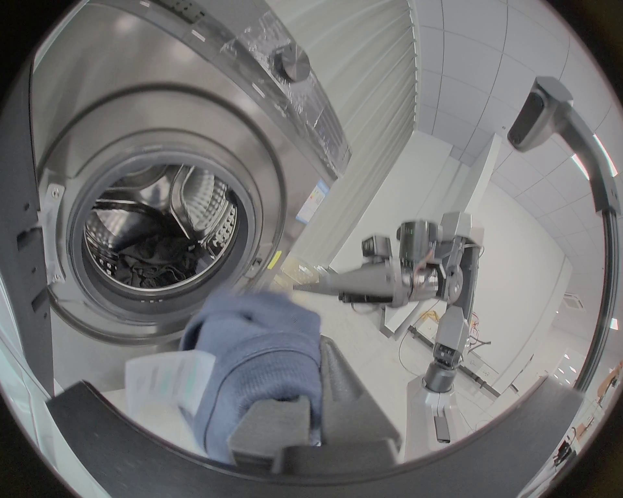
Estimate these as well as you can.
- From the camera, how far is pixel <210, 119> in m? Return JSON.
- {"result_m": 0.16}
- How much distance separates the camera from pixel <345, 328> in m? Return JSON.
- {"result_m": 1.36}
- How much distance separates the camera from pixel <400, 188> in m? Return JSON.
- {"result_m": 2.37}
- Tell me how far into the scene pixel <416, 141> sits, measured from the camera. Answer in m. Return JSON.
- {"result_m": 2.26}
